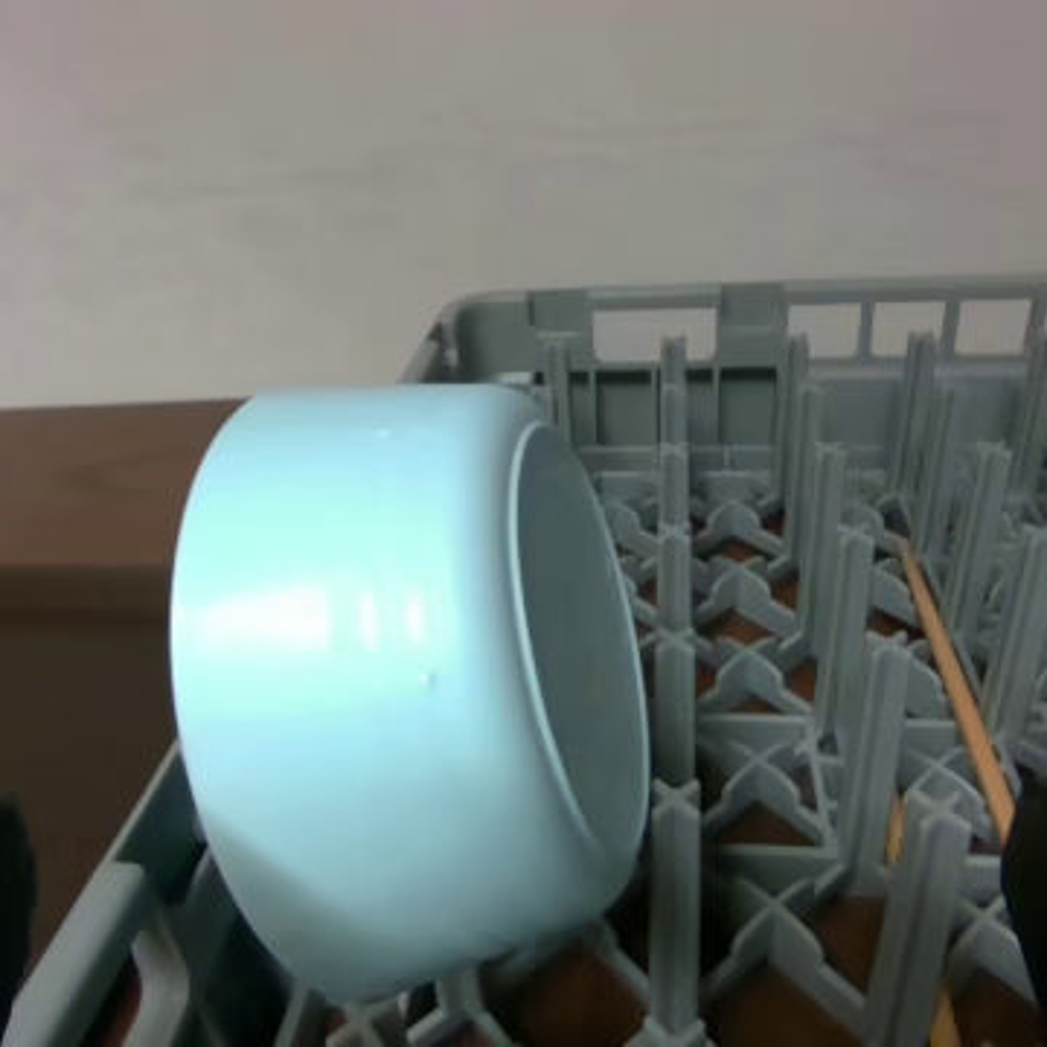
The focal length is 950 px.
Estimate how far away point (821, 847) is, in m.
0.280
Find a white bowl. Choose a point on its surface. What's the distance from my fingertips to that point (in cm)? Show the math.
Where the fingertips would meet: at (524, 865), depth ≈ 9.5 cm
White bowl: at (408, 687), depth ≈ 13.4 cm
Ahead = object depth - fingertip depth = 13.4 - 9.5 = 3.9 cm
Right of the fingertips ≈ -1.6 cm
Down from the fingertips ≈ -1.1 cm
Total distance = √(ahead² + right² + down²) = √(3.9² + (-1.6)² + (-1.1)²) = 4.4 cm
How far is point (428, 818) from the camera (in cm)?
13.7
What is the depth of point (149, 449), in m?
0.587
